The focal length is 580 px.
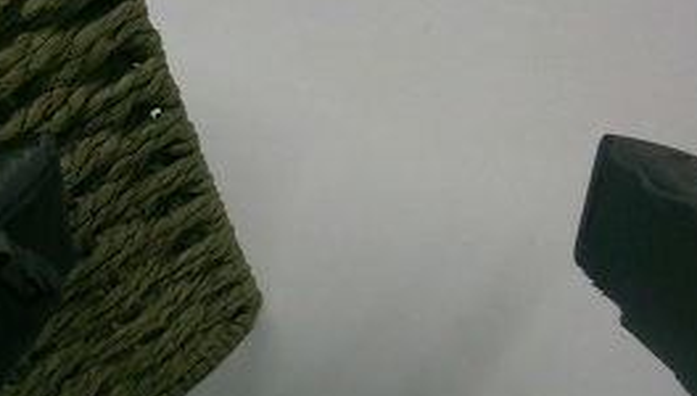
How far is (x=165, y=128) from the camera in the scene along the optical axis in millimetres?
112

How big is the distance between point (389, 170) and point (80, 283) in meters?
0.116

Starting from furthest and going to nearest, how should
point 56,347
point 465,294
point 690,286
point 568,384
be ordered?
1. point 465,294
2. point 568,384
3. point 56,347
4. point 690,286

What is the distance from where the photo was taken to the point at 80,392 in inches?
4.85

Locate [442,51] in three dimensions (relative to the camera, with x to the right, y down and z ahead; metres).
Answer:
(0.039, -0.063, 0.250)

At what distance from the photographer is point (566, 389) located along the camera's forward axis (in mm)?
143

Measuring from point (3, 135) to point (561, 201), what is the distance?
0.508ft

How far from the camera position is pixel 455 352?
0.152 m

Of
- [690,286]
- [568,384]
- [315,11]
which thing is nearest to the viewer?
[690,286]

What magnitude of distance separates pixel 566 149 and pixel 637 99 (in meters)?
0.038

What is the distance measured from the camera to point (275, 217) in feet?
0.628

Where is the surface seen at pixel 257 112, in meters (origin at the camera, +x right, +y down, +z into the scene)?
(-0.038, -0.036, 0.235)

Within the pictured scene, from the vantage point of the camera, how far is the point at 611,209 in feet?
0.294

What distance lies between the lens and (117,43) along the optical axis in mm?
96

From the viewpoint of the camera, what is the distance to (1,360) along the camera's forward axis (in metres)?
0.068

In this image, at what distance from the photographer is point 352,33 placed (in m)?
0.270

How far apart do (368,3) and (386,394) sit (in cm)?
20.5

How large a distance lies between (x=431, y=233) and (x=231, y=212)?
6.8 centimetres

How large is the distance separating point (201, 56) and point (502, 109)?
144mm

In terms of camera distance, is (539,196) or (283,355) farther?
(539,196)

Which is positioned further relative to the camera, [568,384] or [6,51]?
[568,384]

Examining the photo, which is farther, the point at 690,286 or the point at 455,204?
the point at 455,204

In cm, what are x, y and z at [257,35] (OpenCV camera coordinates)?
(-4.6, -8.1, 28.1)
